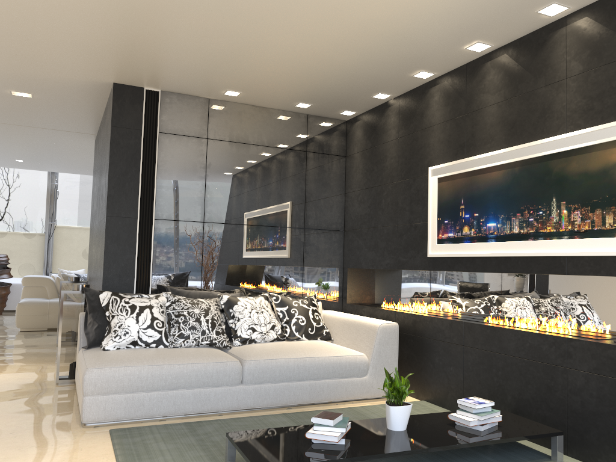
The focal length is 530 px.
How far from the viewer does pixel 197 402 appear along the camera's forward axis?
401 cm

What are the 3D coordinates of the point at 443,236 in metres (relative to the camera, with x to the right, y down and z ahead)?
(1.16, 0.04, 4.60)

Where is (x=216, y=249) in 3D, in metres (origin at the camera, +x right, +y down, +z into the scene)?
(-0.95, 0.19, 5.56)

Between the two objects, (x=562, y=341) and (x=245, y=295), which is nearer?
(x=562, y=341)

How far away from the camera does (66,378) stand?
4996 millimetres

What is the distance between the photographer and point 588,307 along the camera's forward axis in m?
3.73

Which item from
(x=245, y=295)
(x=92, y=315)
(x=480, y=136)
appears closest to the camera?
(x=480, y=136)

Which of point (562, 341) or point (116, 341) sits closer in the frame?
point (562, 341)

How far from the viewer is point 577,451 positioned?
3330 mm

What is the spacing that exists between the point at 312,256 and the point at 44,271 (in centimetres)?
860

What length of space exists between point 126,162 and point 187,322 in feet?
5.81

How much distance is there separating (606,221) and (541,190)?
1.77ft

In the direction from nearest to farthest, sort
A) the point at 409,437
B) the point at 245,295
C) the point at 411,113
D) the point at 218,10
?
the point at 409,437
the point at 218,10
the point at 411,113
the point at 245,295

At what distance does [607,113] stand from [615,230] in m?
0.73

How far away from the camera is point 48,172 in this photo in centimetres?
1155

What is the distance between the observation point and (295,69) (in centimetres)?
472

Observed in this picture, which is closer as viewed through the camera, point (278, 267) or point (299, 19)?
point (299, 19)

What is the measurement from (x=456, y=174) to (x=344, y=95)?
154 cm

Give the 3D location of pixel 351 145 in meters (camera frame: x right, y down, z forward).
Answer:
(0.50, -0.99, 6.18)

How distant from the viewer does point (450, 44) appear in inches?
161

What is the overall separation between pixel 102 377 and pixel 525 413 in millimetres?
2964

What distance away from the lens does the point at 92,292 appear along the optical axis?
184 inches

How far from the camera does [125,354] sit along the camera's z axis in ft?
13.4
